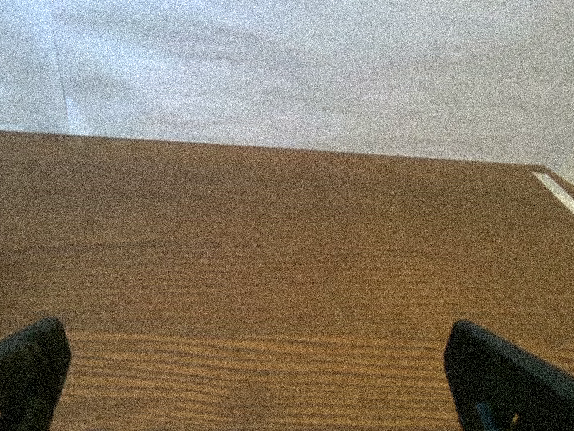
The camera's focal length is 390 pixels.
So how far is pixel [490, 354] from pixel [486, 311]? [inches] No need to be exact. Estimated: 13 inches.
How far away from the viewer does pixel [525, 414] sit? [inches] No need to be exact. Approximately 3 inches.
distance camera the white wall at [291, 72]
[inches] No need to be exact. 23 inches.
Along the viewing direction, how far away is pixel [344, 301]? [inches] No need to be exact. Approximately 14 inches.
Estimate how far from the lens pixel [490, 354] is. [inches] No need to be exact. Around 3 inches.
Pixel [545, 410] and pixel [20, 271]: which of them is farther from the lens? Pixel [20, 271] sits farther back.
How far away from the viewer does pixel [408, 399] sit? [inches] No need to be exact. Close to 11 inches.
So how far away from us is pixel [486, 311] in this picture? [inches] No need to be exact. It's roughly 15 inches from the lens.
